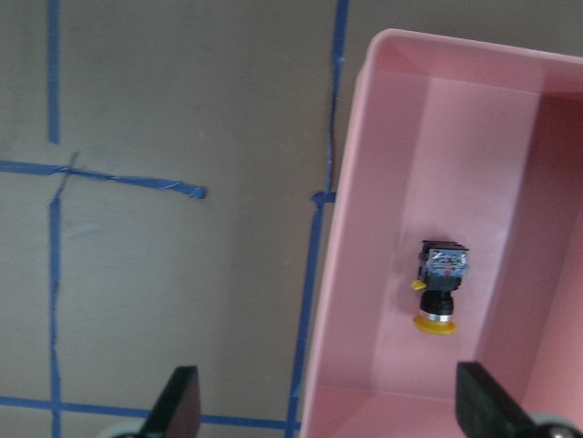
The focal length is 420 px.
How far does pixel (288, 350) lie from the point of view of this shot?
~16.0 in
Depth of pixel (200, 360) from the viewer?
~16.1 in
Where along the depth axis is pixel (66, 190), counting from the camera?
~14.8 in
How far back from the lens is pixel (259, 297)?
~15.5 in
How far does the camera sit from pixel (142, 172)?
~14.6 in
From the camera, how far is pixel (516, 395)?
~16.3 in
the camera and pixel (136, 422) more than 20 in apart?
No
